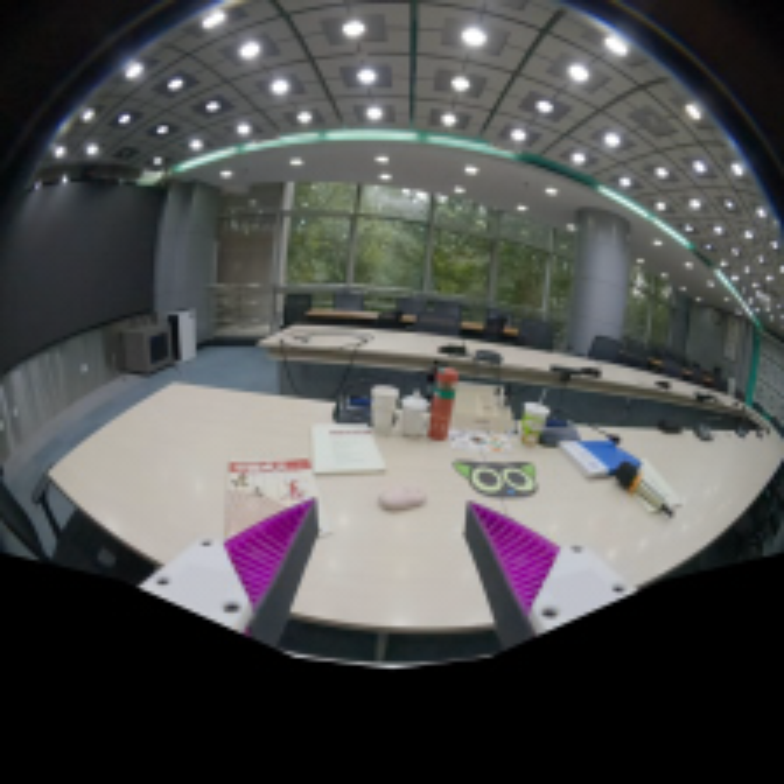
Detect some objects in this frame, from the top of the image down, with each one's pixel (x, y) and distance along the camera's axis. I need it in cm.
- black chair: [344, 302], 469.4 cm
- black chair: [295, 306], 485.6 cm
- black chair: [386, 320], 318.0 cm
- black chair: [439, 323], 310.9 cm
- black chair: [495, 323], 333.5 cm
- black chair: [537, 334], 343.1 cm
- black chair: [603, 348], 330.4 cm
- black chair: [635, 355], 370.1 cm
- red bottle: [446, 383], 89.7 cm
- white paper cup: [533, 414], 90.1 cm
- white notebook: [334, 446], 83.6 cm
- blue white book: [596, 460], 82.5 cm
- green black eye mask: [488, 477], 76.8 cm
- red white magazine: [257, 491], 61.6 cm
- pink computer mouse: [397, 498], 63.1 cm

